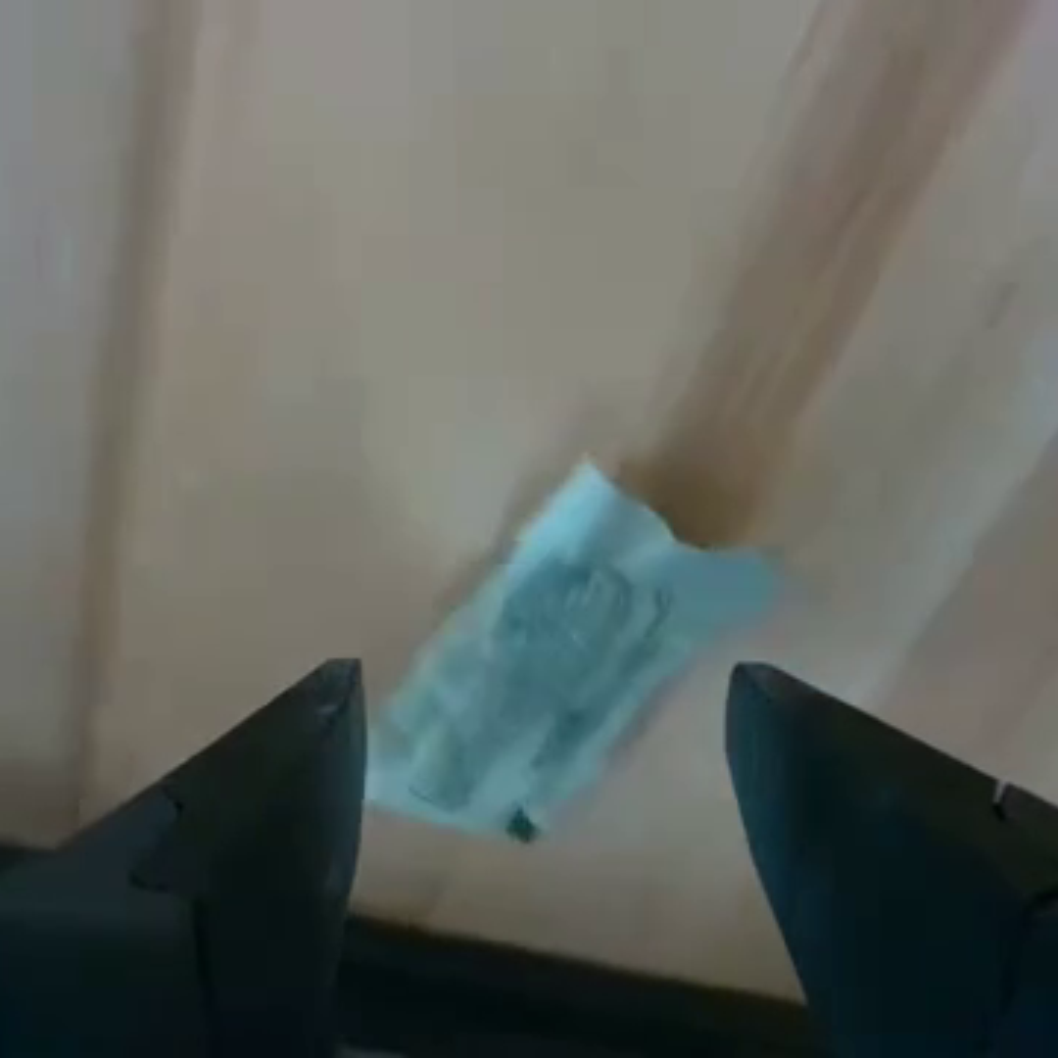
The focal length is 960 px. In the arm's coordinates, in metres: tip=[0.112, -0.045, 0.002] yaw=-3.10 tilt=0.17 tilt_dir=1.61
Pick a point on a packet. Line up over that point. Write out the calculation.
Packet: at (553, 653)
Going straight down, the gripper lands at: (546, 656)
Gap right in the picture: about 0.001 m
Gap up in the picture: about 0.000 m
Picture right, in the arm's axes = (cos(yaw), sin(yaw)) = (cos(-3.10), sin(-3.10)) = (-0.999, -0.042)
Picture up, in the arm's axes = (-sin(yaw), cos(yaw)) = (0.042, -0.999)
Move = gap right * picture right + gap up * picture up = 0.001 * (-0.999, -0.042) + 0.000 * (0.042, -0.999) = (-0.001, 0.000) m
Goal = tip + move = (0.112, -0.045) + (-0.001, 0.000) = (0.111, -0.045) m
Distance to move = sqrt((-0.001)^2 + 0.000^2) = 0.001 m
Lined up before the move (within 0.02 m)? 0.001 < 0.02, so yes
